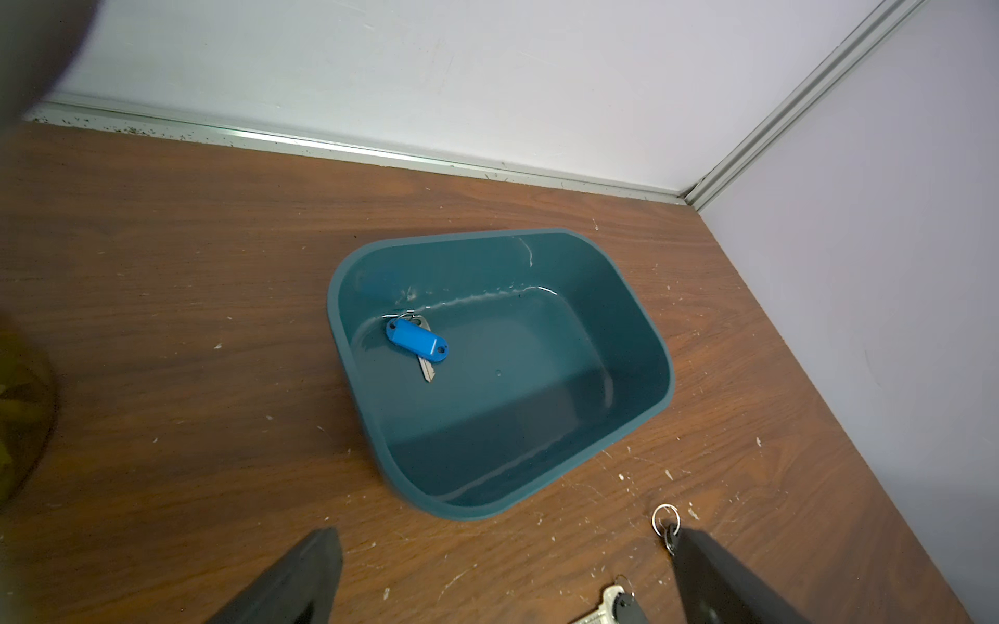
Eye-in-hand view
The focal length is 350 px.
<question>Where does the blue-tagged key seen at <407, 336> sit laterally compared with the fingertips?</question>
<answer>6.9 cm left</answer>
<question>Along the viewing direction, how far away is the blue-tagged key seen at <407, 336>?</question>
<answer>~26.2 cm</answer>
